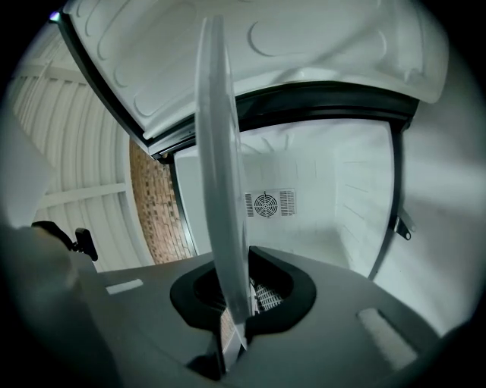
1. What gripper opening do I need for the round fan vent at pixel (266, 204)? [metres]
It's about 0.083 metres across.
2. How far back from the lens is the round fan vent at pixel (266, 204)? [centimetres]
Somewhere near 40.0 centimetres.
